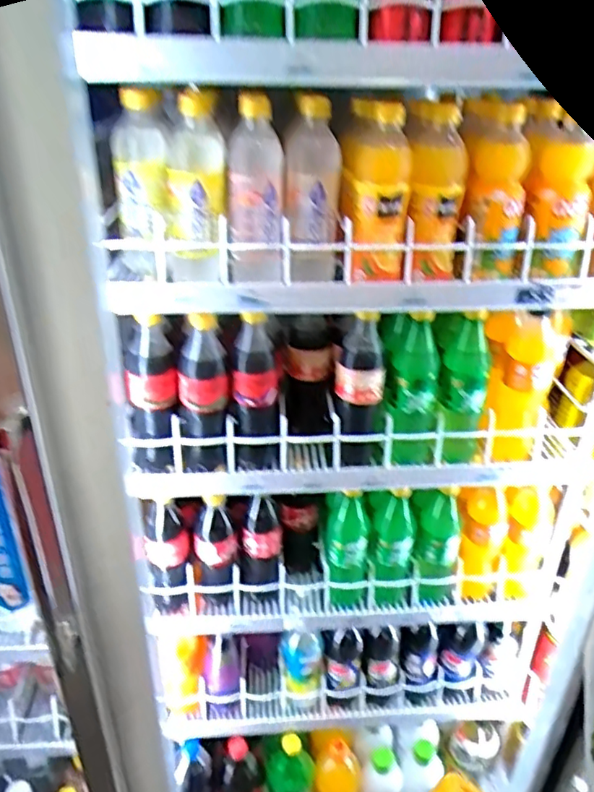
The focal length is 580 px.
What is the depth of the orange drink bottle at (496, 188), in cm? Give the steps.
Opposite edges: (494, 97), (494, 279)
True span ≈ 21.6 cm
Span in the image = 279 − 97 = 182 px
Distance = focal length × true span ÷ span in the image = 580 × 21.6 ÷ 182 = 68.8 cm
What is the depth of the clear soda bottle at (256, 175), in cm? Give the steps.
Opposite edges: (256, 90), (256, 281)
True span ≈ 22.2 cm
Span in the image = 281 − 90 = 191 px
Distance = focal length × true span ÷ span in the image = 580 × 22.2 ÷ 191 = 67.4 cm
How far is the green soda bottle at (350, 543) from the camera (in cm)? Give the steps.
Opposite edges: (347, 492), (347, 608)
True span ≈ 18.7 cm
Span in the image = 608 − 492 = 116 px
Distance = focal length × true span ÷ span in the image = 580 × 18.7 ÷ 116 = 93.5 cm
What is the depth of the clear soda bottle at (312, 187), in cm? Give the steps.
Opposite edges: (312, 93), (312, 282)
True span ≈ 22.4 cm
Span in the image = 282 − 93 = 189 px
Distance = focal length × true span ÷ span in the image = 580 × 22.4 ÷ 189 = 68.7 cm
